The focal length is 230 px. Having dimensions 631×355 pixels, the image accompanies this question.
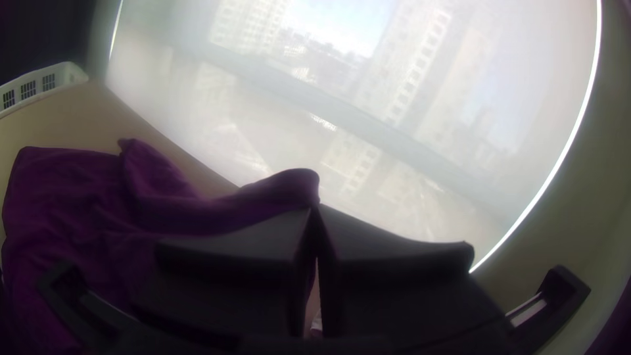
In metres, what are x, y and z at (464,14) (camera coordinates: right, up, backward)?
(0.355, 0.326, -0.380)

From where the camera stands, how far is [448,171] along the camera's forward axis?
1.729ft

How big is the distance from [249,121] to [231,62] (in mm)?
187

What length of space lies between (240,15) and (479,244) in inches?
40.22

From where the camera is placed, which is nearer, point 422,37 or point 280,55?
point 422,37

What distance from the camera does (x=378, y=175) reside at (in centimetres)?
59.2

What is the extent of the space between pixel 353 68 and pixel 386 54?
0.089m

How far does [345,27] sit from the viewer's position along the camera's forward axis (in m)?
0.481

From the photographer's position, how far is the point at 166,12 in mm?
561

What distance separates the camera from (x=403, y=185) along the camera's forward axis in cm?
57.8

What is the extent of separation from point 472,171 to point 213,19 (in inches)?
33.87

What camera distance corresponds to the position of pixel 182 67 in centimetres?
62.5

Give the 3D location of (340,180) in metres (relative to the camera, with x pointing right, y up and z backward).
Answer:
(0.067, -0.084, -0.629)

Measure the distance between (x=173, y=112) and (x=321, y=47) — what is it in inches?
22.51

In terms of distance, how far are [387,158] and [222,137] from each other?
0.501 m

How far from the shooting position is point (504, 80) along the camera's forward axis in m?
0.399

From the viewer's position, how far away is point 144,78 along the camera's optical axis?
0.680 meters

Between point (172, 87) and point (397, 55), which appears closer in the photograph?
point (397, 55)

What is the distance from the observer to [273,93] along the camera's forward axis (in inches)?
23.24

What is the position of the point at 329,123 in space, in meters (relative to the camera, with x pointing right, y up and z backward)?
(0.034, 0.069, -0.583)

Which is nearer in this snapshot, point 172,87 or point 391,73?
point 391,73
